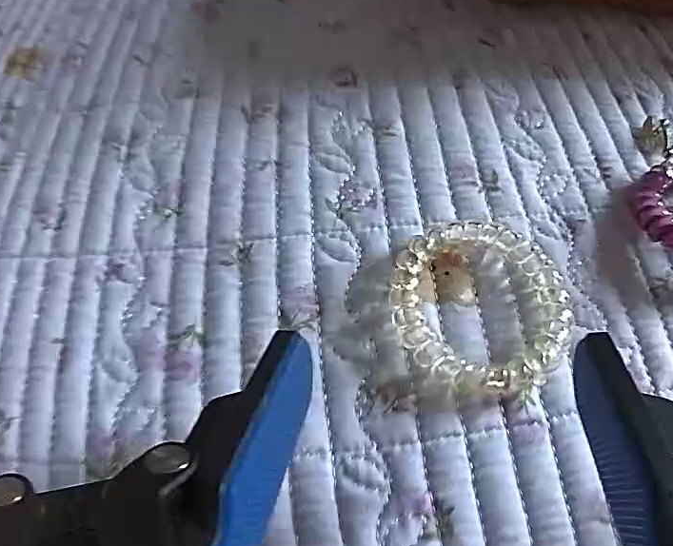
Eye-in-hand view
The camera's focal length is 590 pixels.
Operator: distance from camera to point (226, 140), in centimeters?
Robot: 19.6 cm
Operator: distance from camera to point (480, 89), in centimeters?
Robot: 20.8 cm
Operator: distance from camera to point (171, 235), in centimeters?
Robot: 17.6 cm
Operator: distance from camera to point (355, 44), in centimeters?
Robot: 22.3 cm
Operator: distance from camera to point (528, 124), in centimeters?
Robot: 19.8 cm
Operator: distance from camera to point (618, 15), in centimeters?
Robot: 23.5 cm
